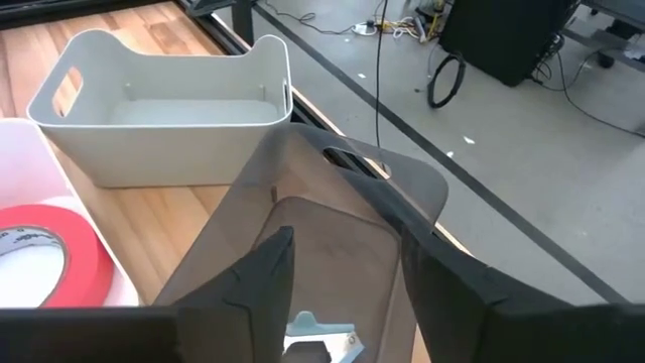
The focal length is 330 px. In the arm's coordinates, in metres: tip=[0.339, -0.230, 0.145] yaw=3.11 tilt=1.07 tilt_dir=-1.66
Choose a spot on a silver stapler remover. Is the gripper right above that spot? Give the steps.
Silver stapler remover: at (323, 338)
Where the gripper would land: (312, 351)
Gap right in the picture ≈ 0.008 m
Gap up in the picture ≈ 0.009 m
Picture right, in the arm's axes = (cos(yaw), sin(yaw)) = (cos(3.11), sin(3.11)) = (-1.000, 0.032)
Picture up, in the arm's axes = (-sin(yaw), cos(yaw)) = (-0.032, -1.000)
Move = gap right × picture right + gap up × picture up = 0.008 × (-1.000, 0.032) + 0.009 × (-0.032, -1.000) = (-0.008, -0.009) m
Goal = tip + move = (0.339, -0.230) + (-0.008, -0.009) = (0.331, -0.239) m
Distance to move = √((-0.008)² + (-0.009)²) = 0.012 m
Lined up (within 0.02 m)? 0.012 < 0.02, so yes
